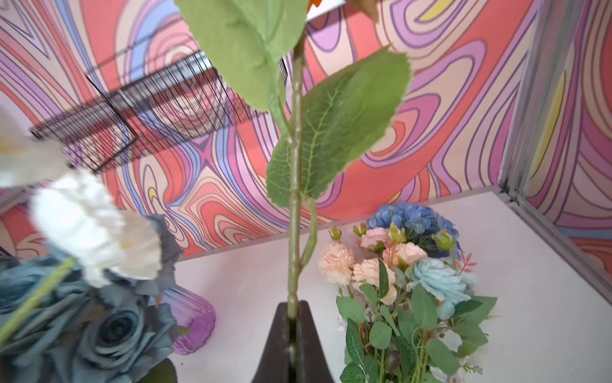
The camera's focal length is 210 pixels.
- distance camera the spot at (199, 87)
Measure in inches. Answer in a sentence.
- The spot at (199, 87) has a depth from the camera of 17.9 in.
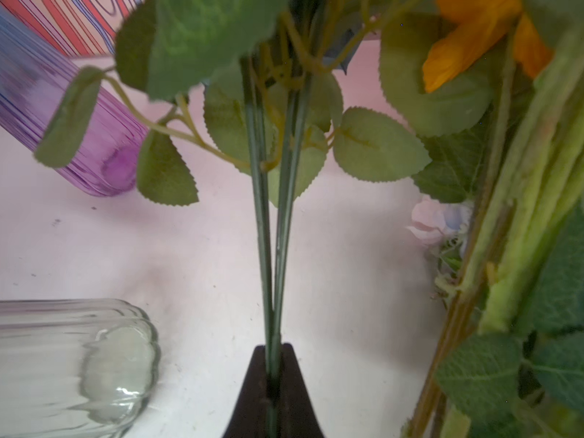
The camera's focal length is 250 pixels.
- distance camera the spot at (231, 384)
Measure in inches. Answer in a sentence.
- The spot at (231, 384) has a depth from the camera of 7.4 in.
